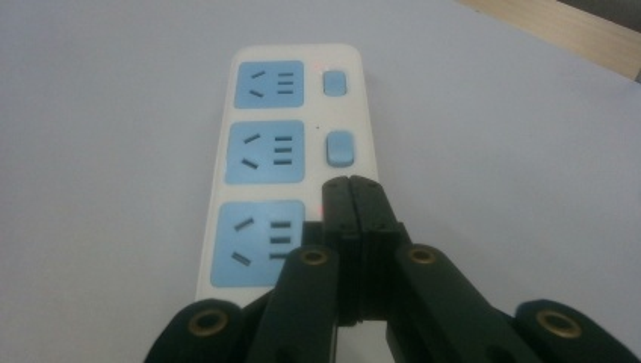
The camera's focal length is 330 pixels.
The span of the small blue rocker button at (339, 138) from edge to edge is 1.1 cm.
Measured point to point, the white power strip at (297, 141) and the small blue rocker button at (339, 138) are 1.9 cm apart.
